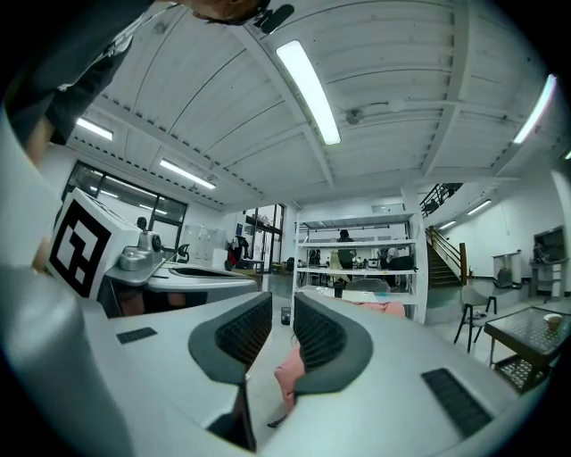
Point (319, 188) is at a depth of 3.07 metres.
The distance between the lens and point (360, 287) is 2.20 metres.
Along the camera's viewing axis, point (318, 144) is 1.81 metres out.
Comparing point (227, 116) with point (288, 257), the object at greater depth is point (288, 257).
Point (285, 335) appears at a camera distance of 1.88 metres.
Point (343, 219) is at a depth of 2.13 metres.
